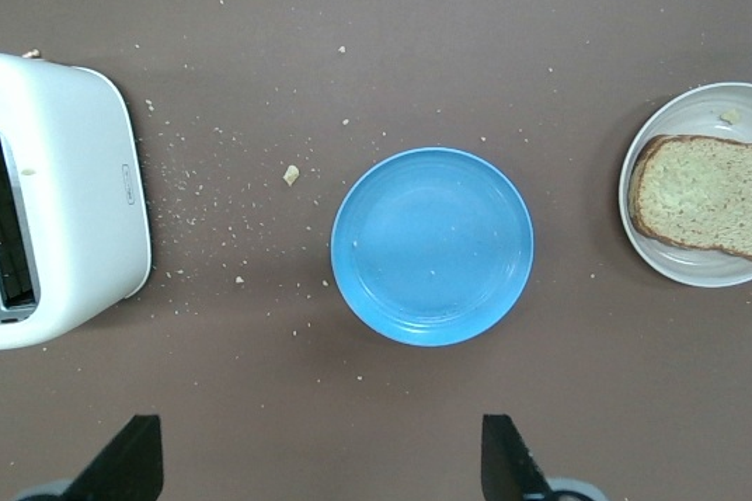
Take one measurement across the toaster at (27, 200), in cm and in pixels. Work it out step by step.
Physical size ≈ 21.0 cm
Edge pixels: (4, 54), (49, 339)
Size in the image = √((49 - 4)² + (339 - 54)²) = 289 px
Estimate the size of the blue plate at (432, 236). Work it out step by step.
Physical size ≈ 19.6 cm
Edge pixels: (331, 246), (532, 246)
Size in the image = 532 - 331 = 201 px
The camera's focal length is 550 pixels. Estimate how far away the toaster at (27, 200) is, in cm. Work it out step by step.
Depth = focal length · physical size / size in the image = 550 · 21.0 / 289 = 40.0 cm
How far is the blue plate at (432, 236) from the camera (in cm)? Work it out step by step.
Depth = focal length · physical size / size in the image = 550 · 19.6 / 201 = 53.6 cm
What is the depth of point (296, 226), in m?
0.55
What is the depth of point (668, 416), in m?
0.58
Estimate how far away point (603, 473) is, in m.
0.59
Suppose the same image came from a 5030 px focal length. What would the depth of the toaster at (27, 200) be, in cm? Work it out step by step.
Depth = focal length · physical size / size in the image = 5030 · 21.0 / 289 = 365.5 cm
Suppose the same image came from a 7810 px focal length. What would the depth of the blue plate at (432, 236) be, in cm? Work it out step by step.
Depth = focal length · physical size / size in the image = 7810 · 19.6 / 201 = 761.6 cm
